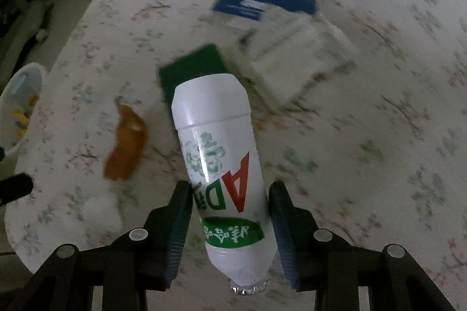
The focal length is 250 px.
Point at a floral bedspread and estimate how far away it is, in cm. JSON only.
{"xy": [382, 103], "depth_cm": 19.4}
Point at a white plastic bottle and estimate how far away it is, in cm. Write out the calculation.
Location: (221, 159)
Edges: (193, 191), (262, 178)
Size in the image = √((262 - 193)² + (191 - 178)²) = 70 px
Real size ≈ 2.7 cm
Distance = focal length × real size / size in the image = 250 × 2.7 / 70 = 9.6 cm
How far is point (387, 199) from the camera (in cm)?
16.7
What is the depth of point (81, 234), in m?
0.203
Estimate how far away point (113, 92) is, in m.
0.255
